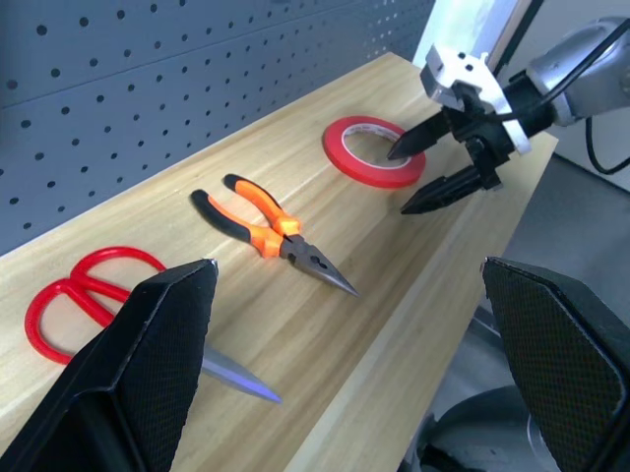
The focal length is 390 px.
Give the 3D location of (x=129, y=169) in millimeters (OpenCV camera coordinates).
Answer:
(-151, -57, 317)

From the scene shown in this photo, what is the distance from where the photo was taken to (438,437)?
47.9cm

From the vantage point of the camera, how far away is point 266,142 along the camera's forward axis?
403 mm

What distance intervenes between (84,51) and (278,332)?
8.50 inches

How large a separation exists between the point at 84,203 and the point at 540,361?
31.9 centimetres

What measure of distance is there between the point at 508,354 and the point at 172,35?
29.1 centimetres

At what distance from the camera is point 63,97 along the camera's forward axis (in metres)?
0.238

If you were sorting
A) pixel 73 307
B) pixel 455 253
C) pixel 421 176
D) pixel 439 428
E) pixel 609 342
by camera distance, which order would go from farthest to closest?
pixel 439 428
pixel 421 176
pixel 455 253
pixel 73 307
pixel 609 342

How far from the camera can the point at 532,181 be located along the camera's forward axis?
45.2 centimetres

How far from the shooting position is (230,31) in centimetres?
31.5

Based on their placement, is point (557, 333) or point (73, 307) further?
point (73, 307)

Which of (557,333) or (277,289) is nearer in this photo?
(557,333)

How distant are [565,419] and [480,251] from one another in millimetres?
311

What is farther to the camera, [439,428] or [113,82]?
[439,428]

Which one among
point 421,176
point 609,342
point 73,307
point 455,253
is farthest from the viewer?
point 421,176

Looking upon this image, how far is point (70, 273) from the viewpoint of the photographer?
26.4 centimetres

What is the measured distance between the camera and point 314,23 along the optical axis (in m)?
0.400

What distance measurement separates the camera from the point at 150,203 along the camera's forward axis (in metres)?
0.323

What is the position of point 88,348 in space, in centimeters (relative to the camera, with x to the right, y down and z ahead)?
(-3.8, 1.9, 6.5)

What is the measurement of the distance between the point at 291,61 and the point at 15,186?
0.281 metres

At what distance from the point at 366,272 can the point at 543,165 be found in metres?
0.319

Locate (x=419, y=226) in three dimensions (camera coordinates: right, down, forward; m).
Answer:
(0.101, -0.011, 0.365)

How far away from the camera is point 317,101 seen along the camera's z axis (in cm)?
47.1
